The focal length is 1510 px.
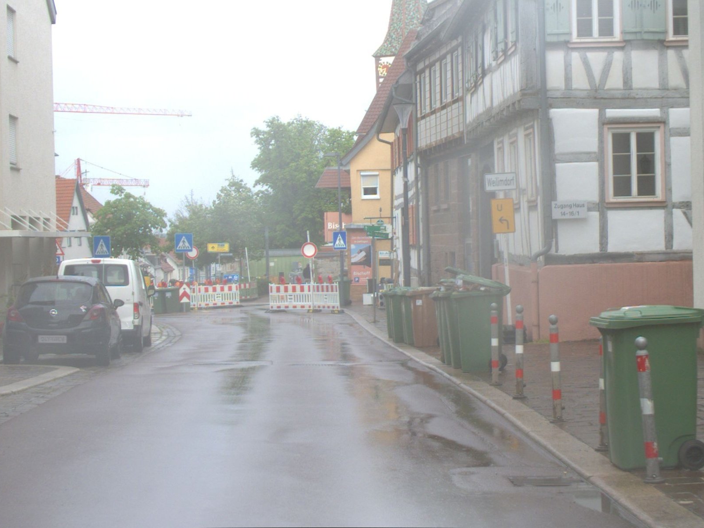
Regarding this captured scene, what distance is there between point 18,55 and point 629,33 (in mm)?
17725

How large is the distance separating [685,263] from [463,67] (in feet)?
45.0

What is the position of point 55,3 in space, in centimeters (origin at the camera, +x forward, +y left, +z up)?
(4362, 862, 751)

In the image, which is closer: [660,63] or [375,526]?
[375,526]

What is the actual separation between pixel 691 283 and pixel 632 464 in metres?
16.6

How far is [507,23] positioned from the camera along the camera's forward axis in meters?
29.1

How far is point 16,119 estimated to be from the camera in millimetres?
37465

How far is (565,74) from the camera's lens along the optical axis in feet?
85.5

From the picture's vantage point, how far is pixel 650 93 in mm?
26085

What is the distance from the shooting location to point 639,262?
26.1m

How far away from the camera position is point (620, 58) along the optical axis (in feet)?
85.5

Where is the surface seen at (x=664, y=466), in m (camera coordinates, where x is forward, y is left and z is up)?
(9.38, -1.94, -1.24)

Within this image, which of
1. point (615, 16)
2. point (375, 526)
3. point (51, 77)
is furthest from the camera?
point (51, 77)

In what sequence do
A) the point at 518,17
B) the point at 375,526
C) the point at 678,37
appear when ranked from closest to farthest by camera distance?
the point at 375,526, the point at 678,37, the point at 518,17

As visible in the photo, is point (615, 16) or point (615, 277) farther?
point (615, 16)

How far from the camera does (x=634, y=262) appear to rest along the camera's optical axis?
87.3 ft

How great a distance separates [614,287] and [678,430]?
16.4 m

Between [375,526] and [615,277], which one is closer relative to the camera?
[375,526]

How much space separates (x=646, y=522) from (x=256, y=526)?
222 centimetres

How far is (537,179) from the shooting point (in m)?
27.9

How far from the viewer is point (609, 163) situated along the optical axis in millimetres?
26118

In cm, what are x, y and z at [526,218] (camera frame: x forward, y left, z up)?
(2730, -316, 82)

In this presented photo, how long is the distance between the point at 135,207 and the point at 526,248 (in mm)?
36365
